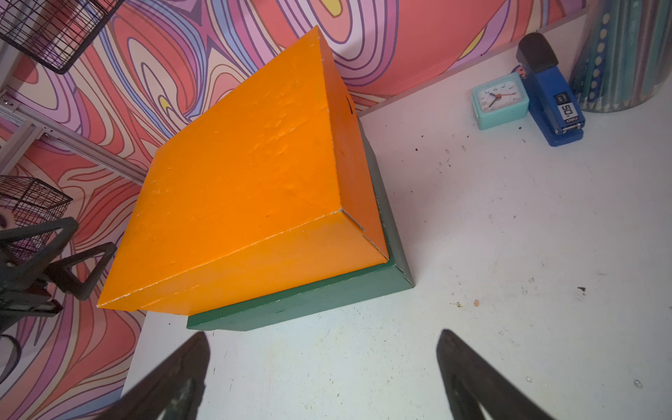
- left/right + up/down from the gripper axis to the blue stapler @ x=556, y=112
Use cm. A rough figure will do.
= 30 to the right, 6 up
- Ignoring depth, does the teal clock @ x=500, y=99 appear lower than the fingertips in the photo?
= no
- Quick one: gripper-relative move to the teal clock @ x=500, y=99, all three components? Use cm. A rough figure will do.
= 27 to the right, 7 up, 33 forward
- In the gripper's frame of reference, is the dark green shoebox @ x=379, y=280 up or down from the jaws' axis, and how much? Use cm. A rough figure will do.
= 11 down
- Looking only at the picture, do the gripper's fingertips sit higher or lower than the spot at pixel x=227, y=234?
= lower
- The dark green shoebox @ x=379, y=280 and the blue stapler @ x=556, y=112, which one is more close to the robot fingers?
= dark green shoebox
